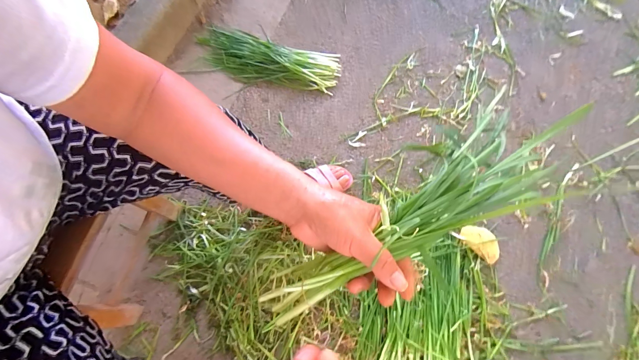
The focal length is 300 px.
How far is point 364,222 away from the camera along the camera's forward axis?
260mm

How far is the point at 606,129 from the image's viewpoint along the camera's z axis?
854 millimetres

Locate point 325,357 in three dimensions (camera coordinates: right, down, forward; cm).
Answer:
(0.5, 14.8, 24.7)

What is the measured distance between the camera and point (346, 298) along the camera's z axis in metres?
0.662

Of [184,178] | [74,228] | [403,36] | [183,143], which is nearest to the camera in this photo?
[183,143]

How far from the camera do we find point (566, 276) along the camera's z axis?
0.689 metres

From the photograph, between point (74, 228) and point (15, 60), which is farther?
point (74, 228)

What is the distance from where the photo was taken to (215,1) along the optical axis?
0.968 meters

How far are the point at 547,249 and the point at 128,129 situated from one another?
869mm

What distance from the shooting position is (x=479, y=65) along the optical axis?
89.9cm

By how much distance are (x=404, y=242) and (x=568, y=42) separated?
1.082 m

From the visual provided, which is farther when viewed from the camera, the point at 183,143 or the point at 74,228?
the point at 74,228

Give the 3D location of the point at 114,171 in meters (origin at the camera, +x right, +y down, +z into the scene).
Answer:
(-0.243, -0.010, 0.352)

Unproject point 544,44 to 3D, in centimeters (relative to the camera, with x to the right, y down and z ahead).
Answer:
(70.6, -42.5, 93.3)

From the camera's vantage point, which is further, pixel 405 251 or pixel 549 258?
pixel 549 258

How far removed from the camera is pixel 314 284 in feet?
0.899

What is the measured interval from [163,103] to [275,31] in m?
0.791

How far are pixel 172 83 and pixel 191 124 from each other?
4.6 centimetres

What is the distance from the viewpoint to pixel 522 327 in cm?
65.0

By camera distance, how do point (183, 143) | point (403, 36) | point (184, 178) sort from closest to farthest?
point (183, 143) < point (184, 178) < point (403, 36)

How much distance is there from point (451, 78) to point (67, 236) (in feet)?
3.167

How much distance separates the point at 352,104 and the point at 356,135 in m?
0.102

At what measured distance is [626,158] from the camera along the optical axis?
2.604 ft
